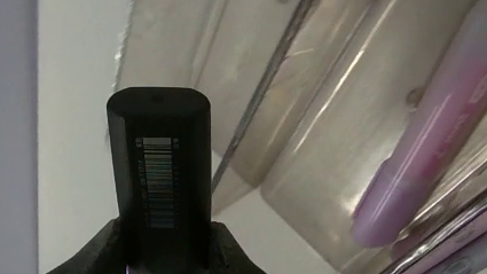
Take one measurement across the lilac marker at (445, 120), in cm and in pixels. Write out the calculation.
True size ~ 2.1 cm
Endpoints: (419, 104), (468, 134)
Size in pixels = sqrt((468 - 419)**2 + (134 - 104)**2) = 57 px
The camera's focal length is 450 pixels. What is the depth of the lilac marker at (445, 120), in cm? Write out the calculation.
Distance from the camera = focal length * true size / size in pixels = 450 * 2.1 / 57 = 16.6 cm
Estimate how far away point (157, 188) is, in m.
0.115
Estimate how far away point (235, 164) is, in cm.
28.1
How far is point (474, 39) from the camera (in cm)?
15.9
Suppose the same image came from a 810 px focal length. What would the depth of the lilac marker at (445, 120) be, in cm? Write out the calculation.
Distance from the camera = focal length * true size / size in pixels = 810 * 2.1 / 57 = 29.8 cm
